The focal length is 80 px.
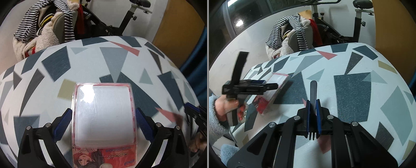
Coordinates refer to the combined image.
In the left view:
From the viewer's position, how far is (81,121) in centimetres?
10.3

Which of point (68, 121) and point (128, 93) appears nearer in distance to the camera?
point (68, 121)

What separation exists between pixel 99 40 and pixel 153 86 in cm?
26.3

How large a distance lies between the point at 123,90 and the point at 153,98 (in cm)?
9.9

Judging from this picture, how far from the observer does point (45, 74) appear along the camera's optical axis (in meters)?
0.18

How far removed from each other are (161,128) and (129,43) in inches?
13.41

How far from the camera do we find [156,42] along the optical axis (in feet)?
1.24

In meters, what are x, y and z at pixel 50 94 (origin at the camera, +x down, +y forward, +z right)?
(0.020, 0.150, -0.118)

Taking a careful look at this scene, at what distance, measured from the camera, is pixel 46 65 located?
0.20 m

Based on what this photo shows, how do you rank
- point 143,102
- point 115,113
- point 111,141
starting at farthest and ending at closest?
1. point 143,102
2. point 115,113
3. point 111,141

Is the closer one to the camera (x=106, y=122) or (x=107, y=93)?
(x=106, y=122)

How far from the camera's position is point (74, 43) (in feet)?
0.86

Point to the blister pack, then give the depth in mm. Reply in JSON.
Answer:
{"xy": [104, 116], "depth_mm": 110}

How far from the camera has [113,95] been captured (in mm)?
128

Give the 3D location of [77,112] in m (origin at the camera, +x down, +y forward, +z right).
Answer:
(0.040, 0.109, -0.038)

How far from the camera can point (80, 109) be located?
0.11 m

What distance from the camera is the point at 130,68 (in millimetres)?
214

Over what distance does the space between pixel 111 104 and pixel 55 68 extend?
0.18 metres
